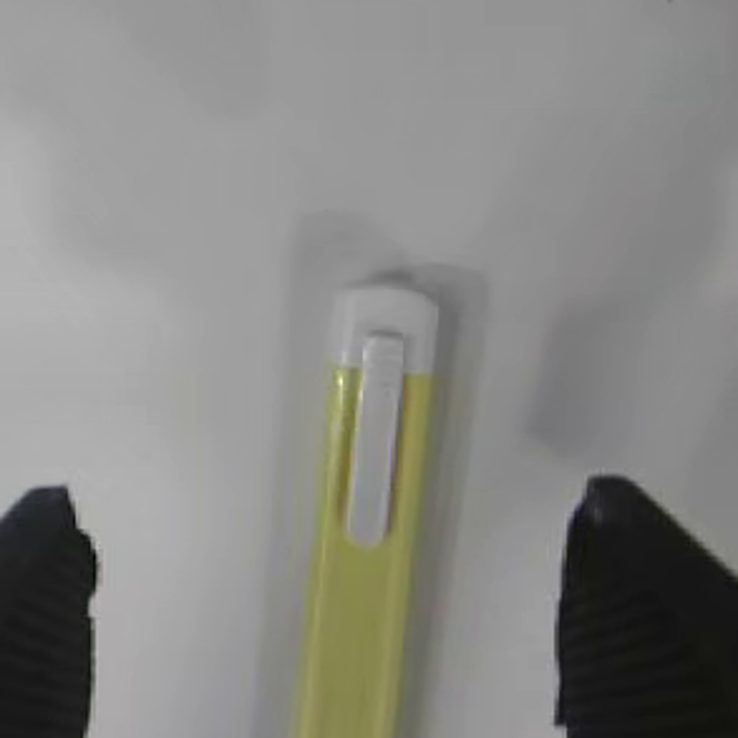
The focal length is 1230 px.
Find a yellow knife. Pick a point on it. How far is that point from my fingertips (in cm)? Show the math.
Where the fingertips would meet: pixel (316, 519), depth ≈ 12.1 cm
Yellow knife: pixel (361, 709), depth ≈ 18.1 cm
Ahead = object depth - fingertip depth = 18.1 - 12.1 = 6.0 cm
Right of the fingertips ≈ 0.6 cm
Down from the fingertips ≈ 4.0 cm
Total distance = √(ahead² + right² + down²) = √(6.0² + 0.6² + 4.0²) = 7.2 cm
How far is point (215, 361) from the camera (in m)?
0.190
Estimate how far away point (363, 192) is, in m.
0.187
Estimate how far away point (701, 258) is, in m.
0.185
